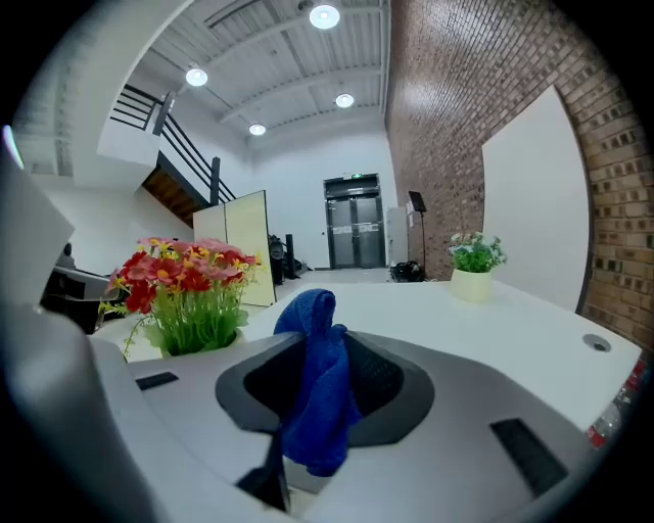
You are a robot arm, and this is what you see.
**I want the one farther from the camera, pixel [412, 188] or pixel [369, 191].**
Pixel [369, 191].

**At what distance from the camera does pixel [263, 174] appear? I need it in centimetres.**
About 538 centimetres.

**depth check: pixel [339, 251] vs pixel [402, 232], which is farther**
Pixel [339, 251].

**What is the distance between the camera and pixel [385, 273]? I need it in centimetres.**
About 417 centimetres.

**Distance of pixel [289, 232] from the lens? I need it in centimetres.**
About 545 centimetres.

**What distance is there between pixel [339, 251] and pixel [289, 232]? I need it in centimetres.**
About 194 centimetres.

